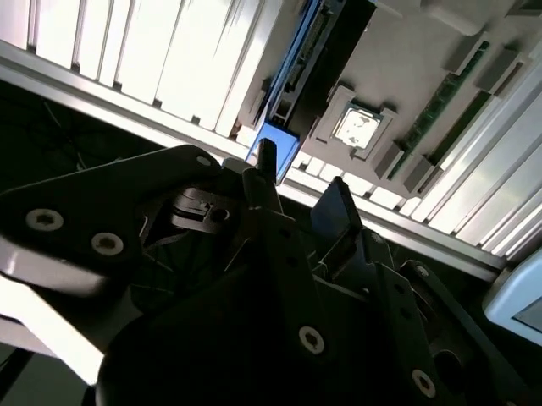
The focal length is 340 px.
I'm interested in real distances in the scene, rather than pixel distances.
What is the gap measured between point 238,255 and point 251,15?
254 millimetres

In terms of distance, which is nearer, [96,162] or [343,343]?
[343,343]

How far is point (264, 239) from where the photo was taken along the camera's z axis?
85mm

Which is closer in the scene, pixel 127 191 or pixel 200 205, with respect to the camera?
pixel 127 191

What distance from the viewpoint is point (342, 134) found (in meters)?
0.315

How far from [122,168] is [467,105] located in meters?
0.321

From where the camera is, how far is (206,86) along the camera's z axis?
316 mm

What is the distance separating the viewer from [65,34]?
0.296m

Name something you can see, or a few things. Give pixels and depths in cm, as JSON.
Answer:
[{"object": "disk", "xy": [292, 76], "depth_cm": 16.3}]

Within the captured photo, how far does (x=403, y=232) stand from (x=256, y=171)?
0.321 m

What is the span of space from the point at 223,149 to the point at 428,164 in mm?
203

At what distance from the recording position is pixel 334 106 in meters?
0.305

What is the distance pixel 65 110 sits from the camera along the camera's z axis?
1162 mm

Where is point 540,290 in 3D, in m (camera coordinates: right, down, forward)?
(0.315, 0.104, 0.385)

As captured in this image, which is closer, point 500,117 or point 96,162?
point 500,117

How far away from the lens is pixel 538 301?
0.394 m

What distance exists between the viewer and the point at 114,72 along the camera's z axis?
1.020ft

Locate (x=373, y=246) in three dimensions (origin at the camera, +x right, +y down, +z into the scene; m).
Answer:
(0.037, 0.016, 0.119)
